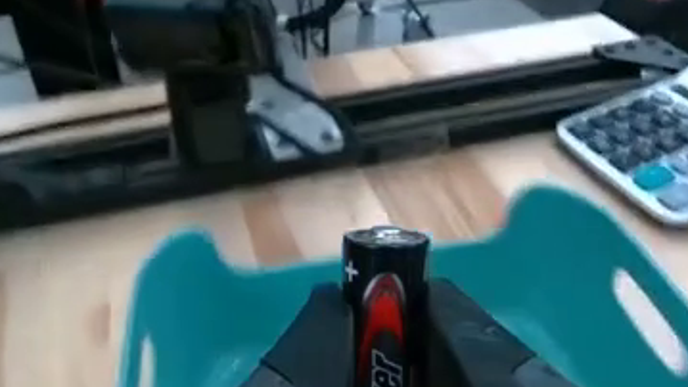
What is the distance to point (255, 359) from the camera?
29.9cm

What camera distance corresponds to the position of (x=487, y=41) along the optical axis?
574 millimetres

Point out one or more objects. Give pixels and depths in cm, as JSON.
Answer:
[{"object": "black-and-silver battery", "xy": [380, 376], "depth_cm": 9.2}]

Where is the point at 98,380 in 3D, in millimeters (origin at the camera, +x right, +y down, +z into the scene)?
(-121, 92, 298)

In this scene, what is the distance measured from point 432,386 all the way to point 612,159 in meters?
0.38

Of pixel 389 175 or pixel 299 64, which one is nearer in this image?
pixel 389 175

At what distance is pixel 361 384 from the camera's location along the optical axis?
3.63 inches

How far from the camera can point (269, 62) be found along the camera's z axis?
1.281ft

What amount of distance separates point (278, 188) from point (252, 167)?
0.02 m

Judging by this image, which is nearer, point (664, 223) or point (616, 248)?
point (616, 248)

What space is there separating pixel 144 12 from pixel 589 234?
0.25 meters

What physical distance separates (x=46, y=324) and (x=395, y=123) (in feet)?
0.87

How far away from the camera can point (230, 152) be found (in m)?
0.41

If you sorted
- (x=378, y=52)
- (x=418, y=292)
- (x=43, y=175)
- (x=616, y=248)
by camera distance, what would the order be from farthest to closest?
(x=378, y=52)
(x=43, y=175)
(x=616, y=248)
(x=418, y=292)

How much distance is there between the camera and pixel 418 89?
48.9cm

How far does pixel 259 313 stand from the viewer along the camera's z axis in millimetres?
296

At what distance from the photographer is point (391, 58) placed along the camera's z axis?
1.825 feet

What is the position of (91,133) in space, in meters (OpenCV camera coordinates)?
(-0.188, -0.045, 0.451)
